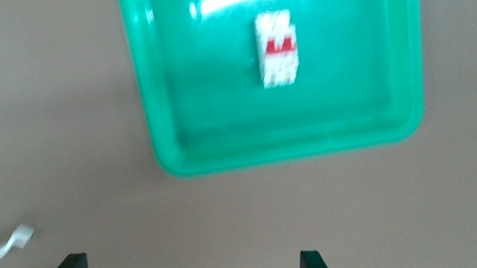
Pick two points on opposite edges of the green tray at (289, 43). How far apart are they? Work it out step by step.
True size ≈ 33.8 cm
Endpoints: (137, 73), (418, 18)
Size in the image = √((418 − 137)² + (73 − 18)²) = 286 px
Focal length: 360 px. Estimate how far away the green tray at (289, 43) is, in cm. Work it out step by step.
Distance = focal length × true size / size in the image = 360 × 33.8 / 286 = 42.5 cm
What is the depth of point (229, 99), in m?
0.464
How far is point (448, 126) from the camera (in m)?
0.469
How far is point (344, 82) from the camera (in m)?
0.456
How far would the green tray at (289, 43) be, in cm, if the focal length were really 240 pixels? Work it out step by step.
Distance = focal length × true size / size in the image = 240 × 33.8 / 286 = 28.4 cm
